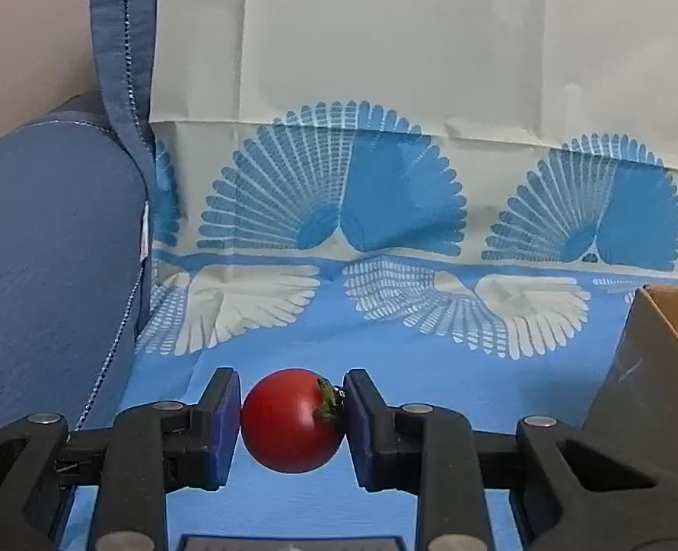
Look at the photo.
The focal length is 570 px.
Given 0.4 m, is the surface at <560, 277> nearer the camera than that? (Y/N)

N

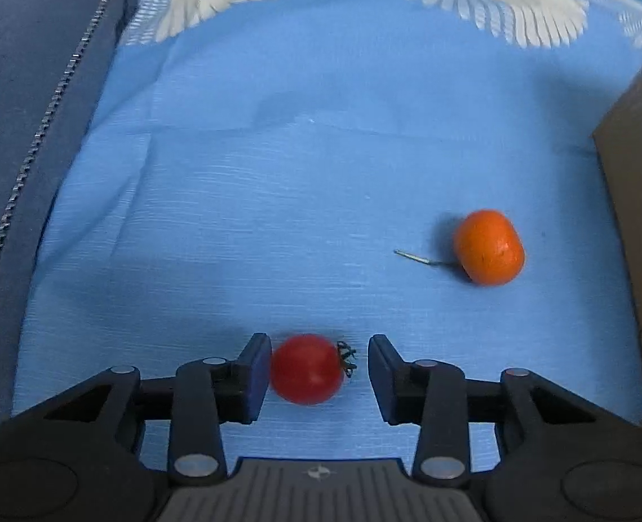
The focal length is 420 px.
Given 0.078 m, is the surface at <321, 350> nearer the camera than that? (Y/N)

N

